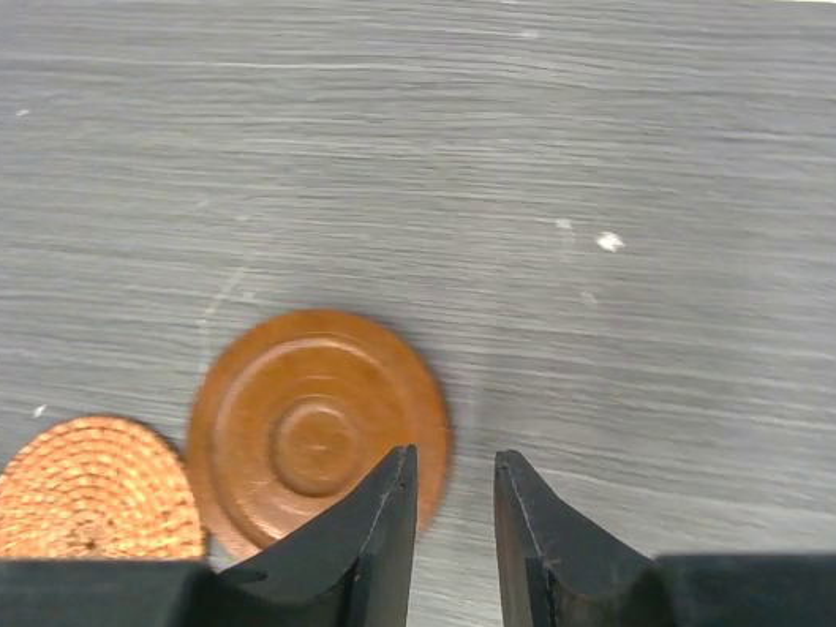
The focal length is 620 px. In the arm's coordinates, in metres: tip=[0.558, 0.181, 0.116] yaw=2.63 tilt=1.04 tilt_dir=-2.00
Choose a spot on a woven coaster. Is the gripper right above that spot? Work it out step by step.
Woven coaster: at (92, 490)
Where the gripper would land: (492, 469)
Error right in the image ≈ -0.172 m
Error up in the image ≈ -0.010 m
Image right, in the arm's axes = (cos(yaw), sin(yaw)) = (cos(2.63), sin(2.63)) = (-0.872, 0.490)
Image up, in the arm's axes = (-sin(yaw), cos(yaw)) = (-0.490, -0.872)
Move = error right × image right + error up × image up = -0.172 × (-0.872, 0.490) + (-0.010) × (-0.490, -0.872) = (0.155, -0.076) m
Target = tip + move = (0.558, 0.181) + (0.155, -0.076) = (0.713, 0.105) m
Length of the move = √(0.155² + (-0.076)²) = 0.173 m
Lined up (within 0.02 m)? 0.173 ≥ 0.02, so no
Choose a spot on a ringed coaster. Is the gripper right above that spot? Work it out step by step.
Ringed coaster: at (316, 428)
Where the gripper would land: (492, 469)
Error right in the image ≈ -0.071 m
Error up in the image ≈ 0.015 m
Image right, in the arm's axes = (cos(yaw), sin(yaw)) = (cos(2.63), sin(2.63)) = (-0.872, 0.490)
Image up, in the arm's axes = (-sin(yaw), cos(yaw)) = (-0.490, -0.872)
Move = error right × image right + error up × image up = -0.071 × (-0.872, 0.490) + 0.015 × (-0.490, -0.872) = (0.055, -0.048) m
Target = tip + move = (0.558, 0.181) + (0.055, -0.048) = (0.613, 0.133) m
Length of the move = √(0.055² + (-0.048)²) = 0.073 m
Lined up (within 0.02 m)? 0.073 ≥ 0.02, so no
